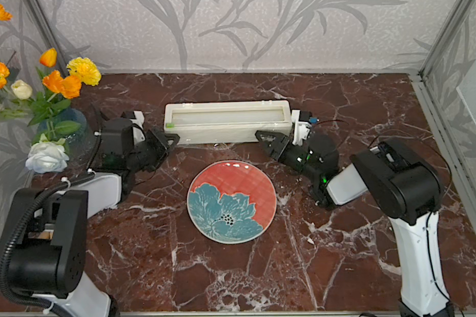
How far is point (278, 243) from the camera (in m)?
0.881
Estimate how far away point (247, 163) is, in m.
0.992
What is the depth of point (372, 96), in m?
1.177
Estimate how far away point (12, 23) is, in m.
0.981
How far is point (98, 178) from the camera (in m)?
0.652
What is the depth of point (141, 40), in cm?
117.9
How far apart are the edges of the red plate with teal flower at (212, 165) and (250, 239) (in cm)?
20.8
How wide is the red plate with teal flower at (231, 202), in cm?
21.7
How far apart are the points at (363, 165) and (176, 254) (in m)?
0.485
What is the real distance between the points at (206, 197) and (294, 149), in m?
0.251
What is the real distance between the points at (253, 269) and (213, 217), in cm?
14.8
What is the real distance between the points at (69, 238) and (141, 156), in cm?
34.9
